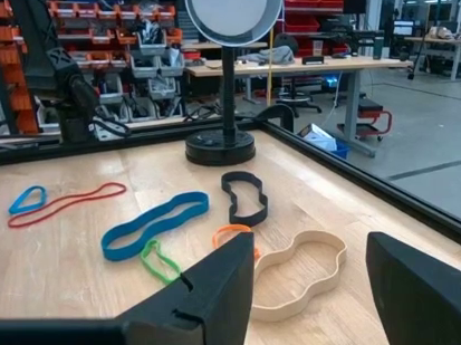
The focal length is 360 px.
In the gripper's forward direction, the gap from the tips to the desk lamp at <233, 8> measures 41.5 centimeters.
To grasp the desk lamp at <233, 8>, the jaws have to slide left.
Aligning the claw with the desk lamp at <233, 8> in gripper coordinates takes 6.3 centimeters left and 10.3 centimeters up.
